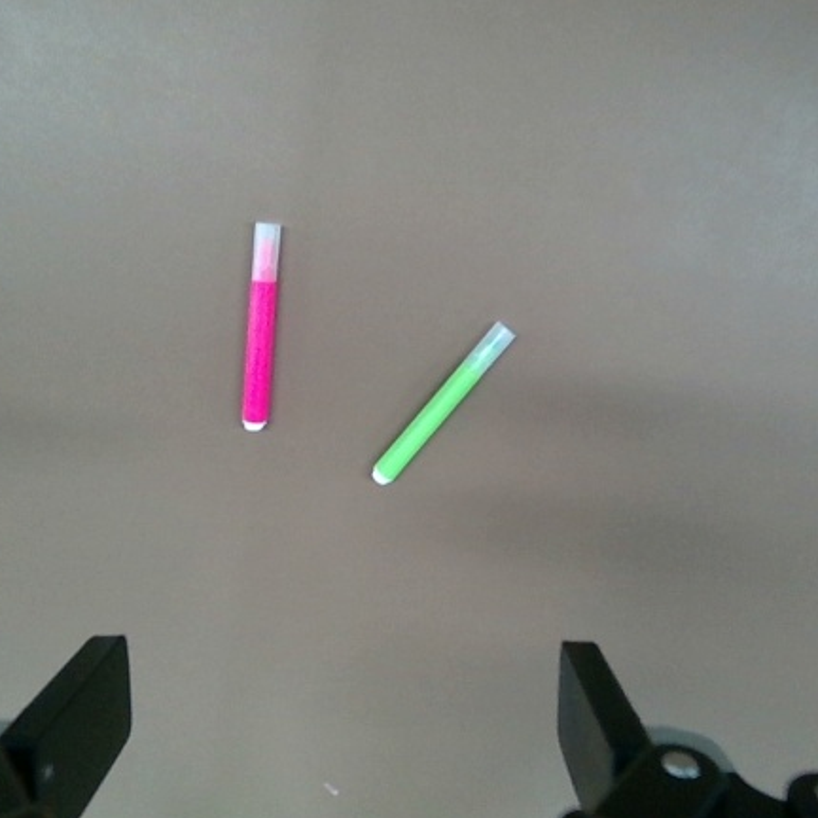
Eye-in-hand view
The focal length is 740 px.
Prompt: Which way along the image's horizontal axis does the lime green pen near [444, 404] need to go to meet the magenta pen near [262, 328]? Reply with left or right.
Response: left

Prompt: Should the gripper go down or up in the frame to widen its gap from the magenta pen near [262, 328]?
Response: down

